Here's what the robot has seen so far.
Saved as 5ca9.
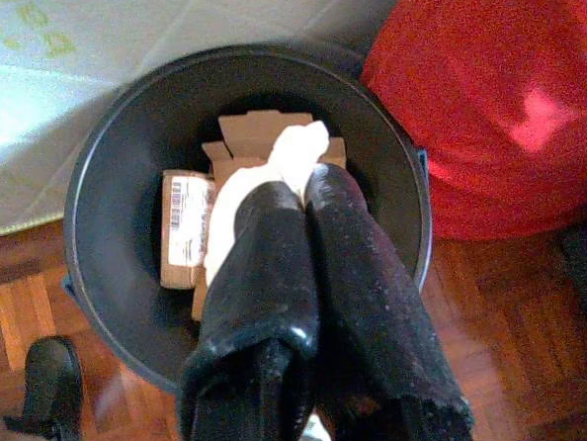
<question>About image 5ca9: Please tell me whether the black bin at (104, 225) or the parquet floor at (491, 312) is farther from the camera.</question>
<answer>The parquet floor is farther.</answer>
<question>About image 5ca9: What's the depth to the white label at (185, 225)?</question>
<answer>Roughly 41.5 centimeters.</answer>
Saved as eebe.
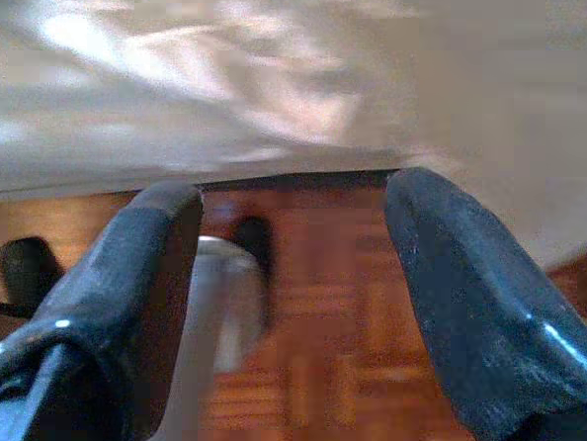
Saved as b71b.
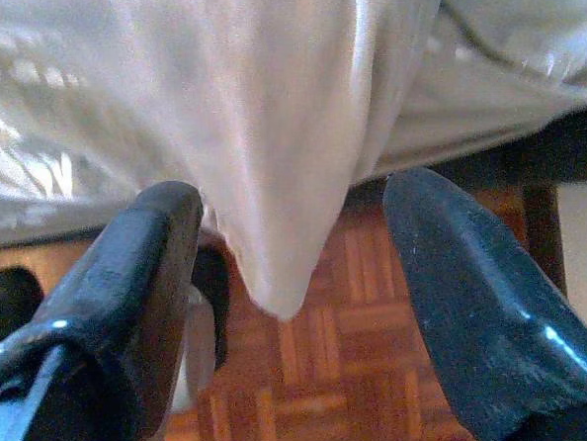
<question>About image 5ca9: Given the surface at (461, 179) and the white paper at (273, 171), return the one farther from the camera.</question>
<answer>Probably the surface at (461, 179).</answer>
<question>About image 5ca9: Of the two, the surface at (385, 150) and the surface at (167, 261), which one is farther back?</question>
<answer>It's the surface at (167, 261).</answer>
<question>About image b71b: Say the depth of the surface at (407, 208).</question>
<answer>8.9 centimeters from the camera.</answer>
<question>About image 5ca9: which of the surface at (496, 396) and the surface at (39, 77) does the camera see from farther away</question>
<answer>The surface at (496, 396), I'd say.</answer>
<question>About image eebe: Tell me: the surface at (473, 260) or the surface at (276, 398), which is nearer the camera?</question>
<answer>The surface at (473, 260) is nearer the lens.</answer>
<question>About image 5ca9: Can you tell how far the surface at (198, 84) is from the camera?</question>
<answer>Roughly 33.9 centimeters from the viewpoint.</answer>
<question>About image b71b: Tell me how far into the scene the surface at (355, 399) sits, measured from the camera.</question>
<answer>Around 72.6 centimeters.</answer>
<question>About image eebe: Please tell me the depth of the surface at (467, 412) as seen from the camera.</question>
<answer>Around 6.5 centimeters.</answer>
